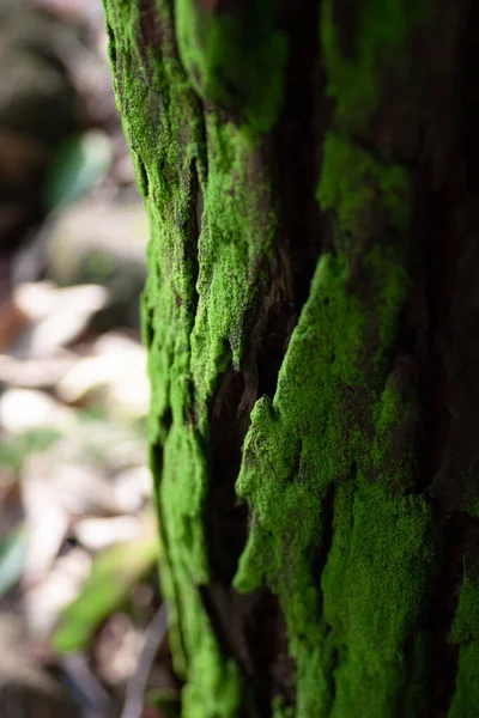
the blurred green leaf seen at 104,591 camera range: 48.9 centimeters.
